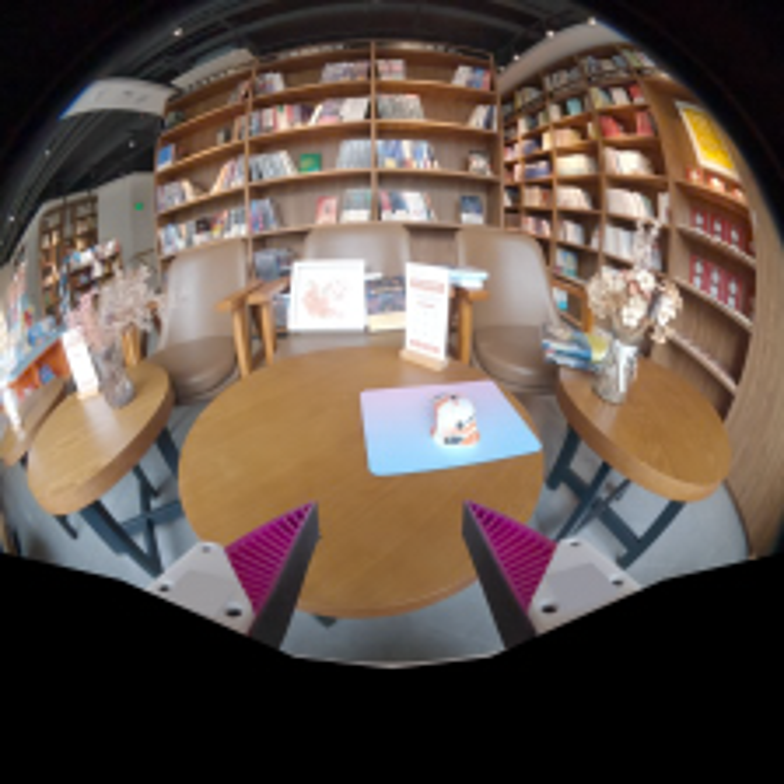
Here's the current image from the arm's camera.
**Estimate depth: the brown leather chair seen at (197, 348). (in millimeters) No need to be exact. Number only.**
1017

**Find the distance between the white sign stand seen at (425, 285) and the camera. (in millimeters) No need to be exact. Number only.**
583

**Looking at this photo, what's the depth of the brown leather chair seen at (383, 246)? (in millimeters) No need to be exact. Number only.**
1126

